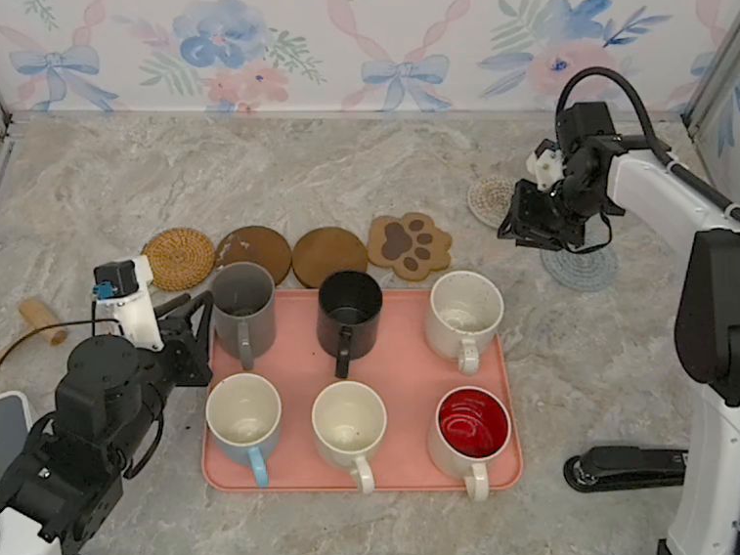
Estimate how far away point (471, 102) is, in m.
1.256
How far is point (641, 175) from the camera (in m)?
0.717
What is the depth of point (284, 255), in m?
1.048
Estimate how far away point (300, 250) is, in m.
1.060
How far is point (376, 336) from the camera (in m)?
0.967
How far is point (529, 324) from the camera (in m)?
0.988
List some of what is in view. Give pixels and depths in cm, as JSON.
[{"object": "plain brown wooden coaster", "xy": [318, 253], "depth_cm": 105.0}, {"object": "woven rattan round coaster", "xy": [178, 260], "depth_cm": 104.2}, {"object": "brown wooden coaster white streak", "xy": [258, 245], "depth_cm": 105.8}, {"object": "cork paw print coaster", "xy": [412, 245], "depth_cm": 106.1}, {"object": "pink rectangular tray", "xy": [405, 369], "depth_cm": 94.4}, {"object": "cream mug blue handle", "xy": [244, 411], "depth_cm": 87.4}]
